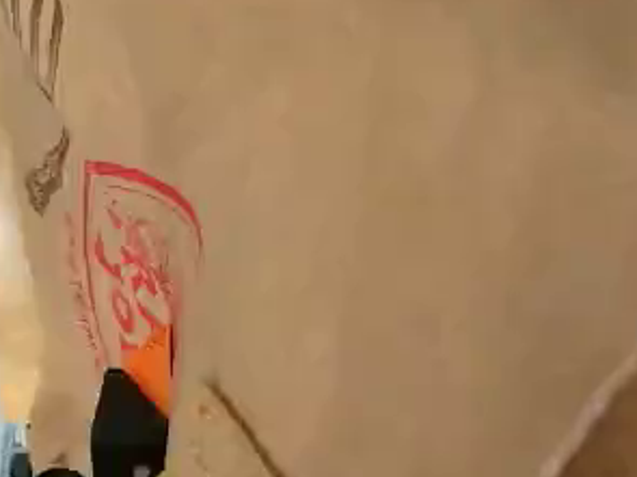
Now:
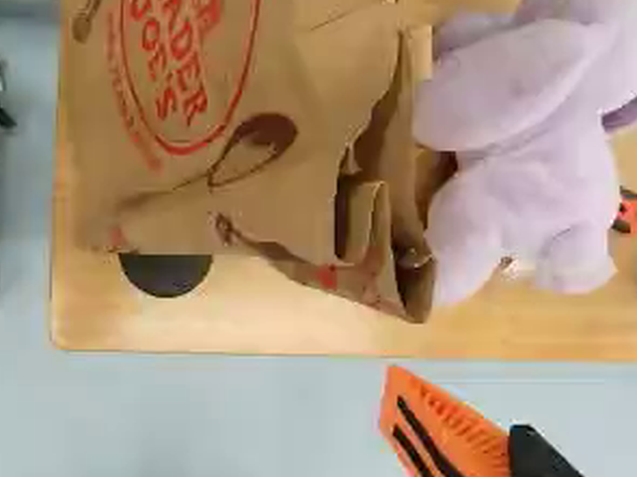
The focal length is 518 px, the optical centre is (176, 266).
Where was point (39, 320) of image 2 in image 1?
out of view
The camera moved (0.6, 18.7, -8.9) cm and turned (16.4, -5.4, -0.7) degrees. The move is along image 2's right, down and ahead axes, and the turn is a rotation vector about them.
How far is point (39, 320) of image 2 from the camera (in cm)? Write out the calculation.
In image 1: out of view, so can't triangulate
Depth ≈ 119.2 cm
